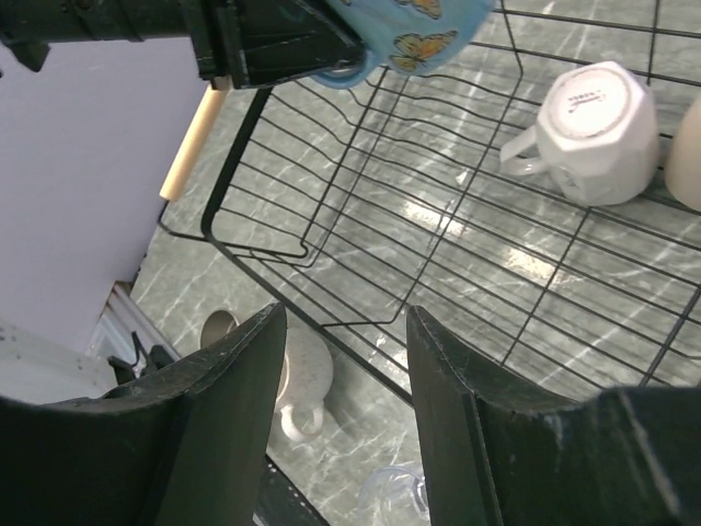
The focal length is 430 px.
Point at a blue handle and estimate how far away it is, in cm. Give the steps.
Pixel: (342, 81)
Edges: (324, 85), (378, 59)
Size in pixels = √((378 − 324)² + (85 − 59)²) = 60 px
Physical size ≈ 4.1 cm
Depth = focal length × physical size / size in pixels = 430 × 4.1 / 60 = 29.4 cm
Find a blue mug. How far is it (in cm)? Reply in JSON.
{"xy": [410, 35], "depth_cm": 25.0}
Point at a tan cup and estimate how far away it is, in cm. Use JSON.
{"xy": [682, 170], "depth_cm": 29.8}
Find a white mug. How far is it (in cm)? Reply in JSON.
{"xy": [595, 136], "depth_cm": 27.6}
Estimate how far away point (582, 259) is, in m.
0.391
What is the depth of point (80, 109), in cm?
66.1
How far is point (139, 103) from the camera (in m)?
0.719
